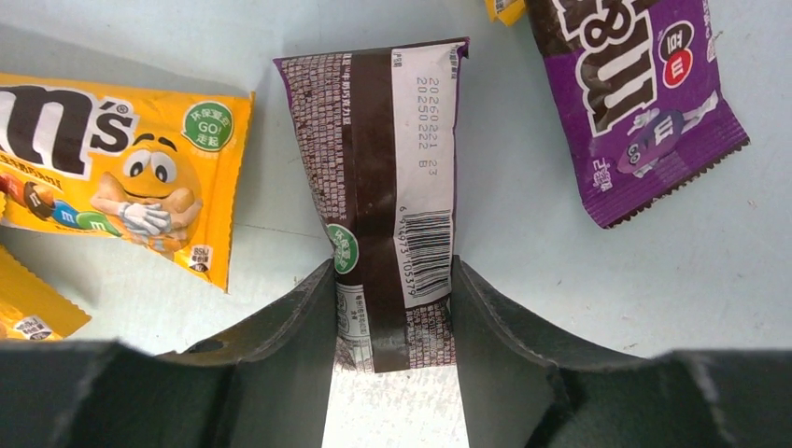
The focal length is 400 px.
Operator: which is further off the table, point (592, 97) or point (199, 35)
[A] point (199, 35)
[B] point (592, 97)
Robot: B
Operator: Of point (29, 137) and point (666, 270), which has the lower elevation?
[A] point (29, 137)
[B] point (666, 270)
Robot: B
